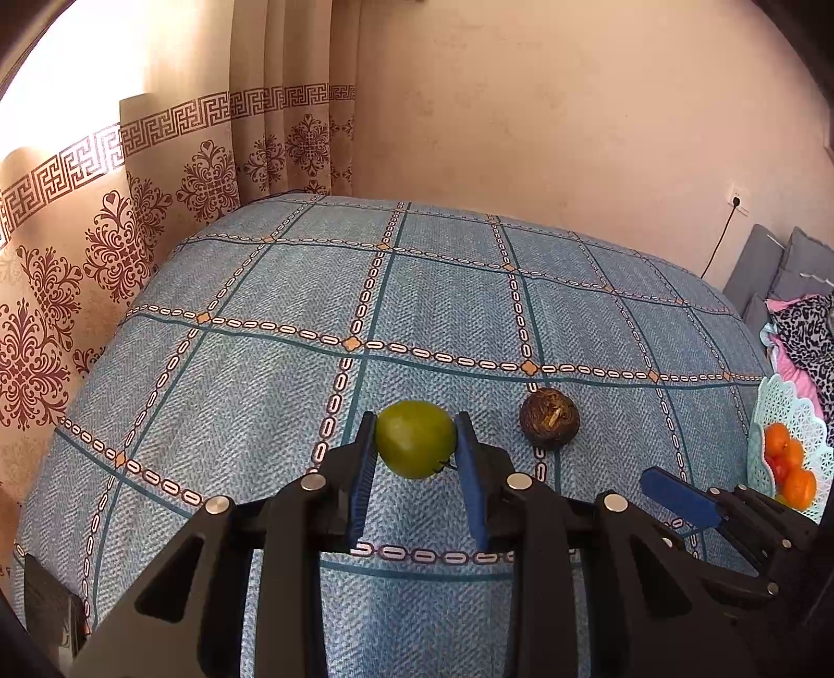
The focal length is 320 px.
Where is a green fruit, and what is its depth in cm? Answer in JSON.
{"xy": [415, 432], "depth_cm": 10.5}
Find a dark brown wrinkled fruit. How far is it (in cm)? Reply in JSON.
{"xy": [548, 418], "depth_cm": 16.9}
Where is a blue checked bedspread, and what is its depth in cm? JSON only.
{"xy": [302, 314], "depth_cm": 22.9}
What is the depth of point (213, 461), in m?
0.143
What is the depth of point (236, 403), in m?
0.171
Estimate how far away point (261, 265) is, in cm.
26.9
